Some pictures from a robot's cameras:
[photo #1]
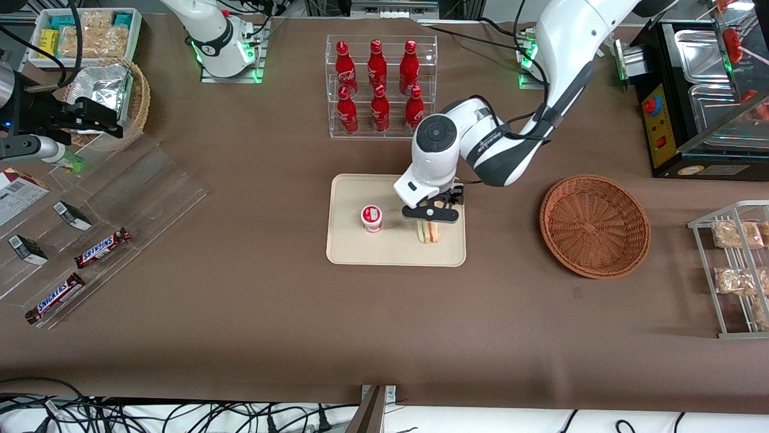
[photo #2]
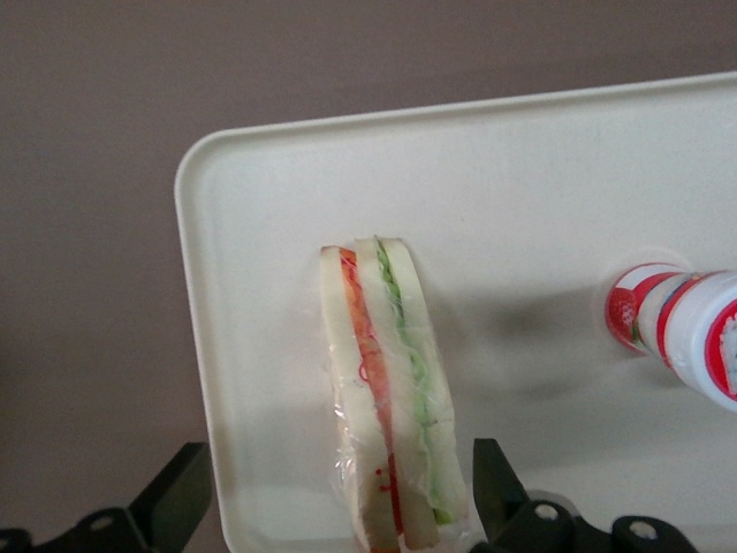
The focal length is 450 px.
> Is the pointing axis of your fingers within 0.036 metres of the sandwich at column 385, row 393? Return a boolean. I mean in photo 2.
true
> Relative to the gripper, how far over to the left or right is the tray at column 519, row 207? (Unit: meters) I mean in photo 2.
About 0.092 metres to the right, I think.
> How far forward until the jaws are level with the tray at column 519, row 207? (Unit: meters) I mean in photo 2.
0.090 metres more.
